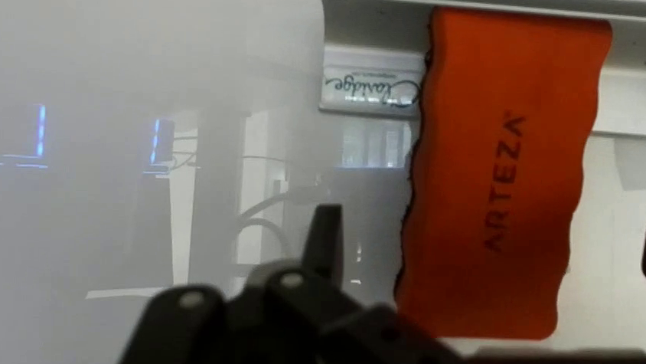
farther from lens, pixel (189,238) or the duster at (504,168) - pixel (189,238)
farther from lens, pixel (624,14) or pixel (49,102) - pixel (49,102)
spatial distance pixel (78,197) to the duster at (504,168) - 0.175 meters
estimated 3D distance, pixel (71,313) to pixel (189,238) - 0.058 meters
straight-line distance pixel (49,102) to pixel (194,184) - 0.070 meters
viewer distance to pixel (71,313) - 0.248 meters
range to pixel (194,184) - 0.242 meters
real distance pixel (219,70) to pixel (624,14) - 0.157 meters
